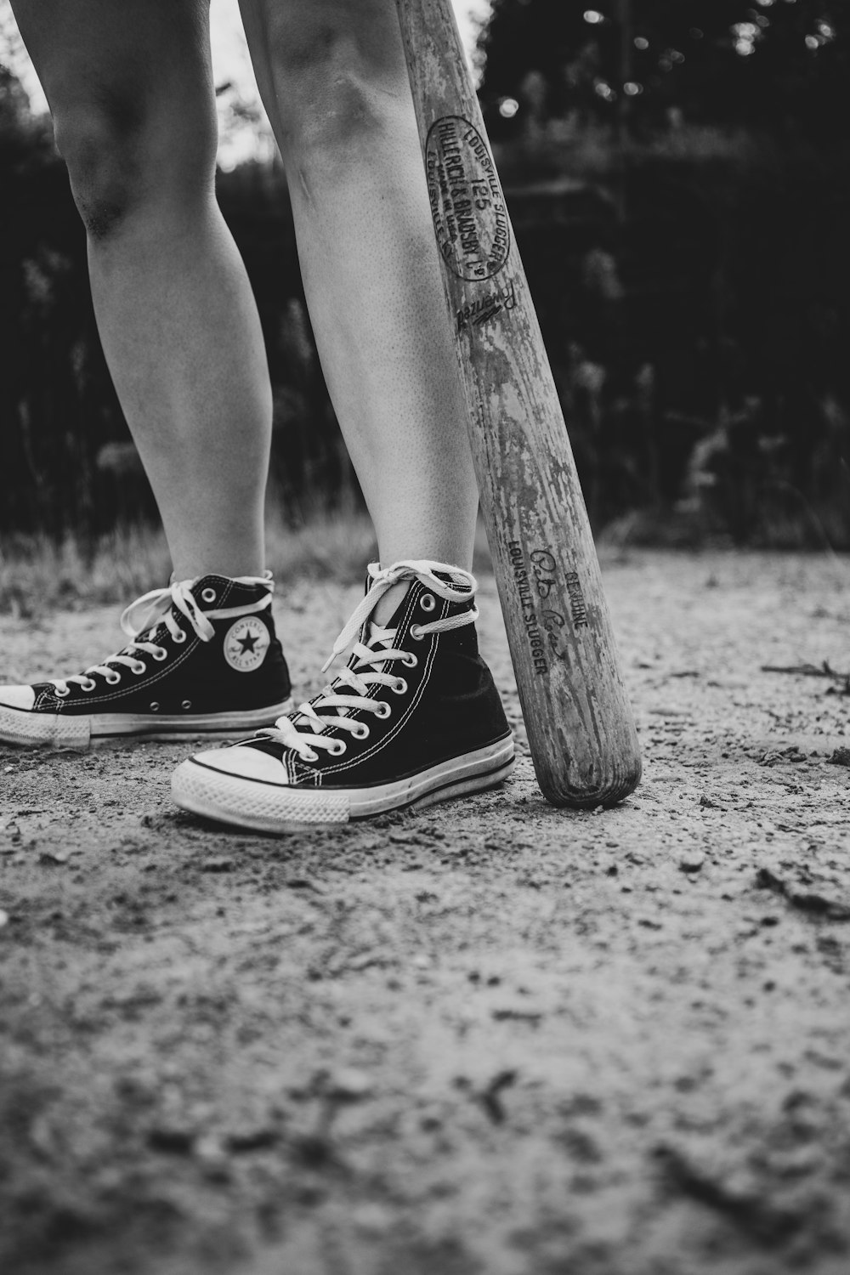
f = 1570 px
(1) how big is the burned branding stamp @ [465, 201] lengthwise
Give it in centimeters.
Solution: 10.8 cm
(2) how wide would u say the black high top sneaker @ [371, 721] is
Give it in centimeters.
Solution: 11.8 cm
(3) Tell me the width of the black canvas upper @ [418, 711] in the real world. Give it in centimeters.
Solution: 10.4 cm
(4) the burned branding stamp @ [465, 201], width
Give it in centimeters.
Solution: 4.6 cm
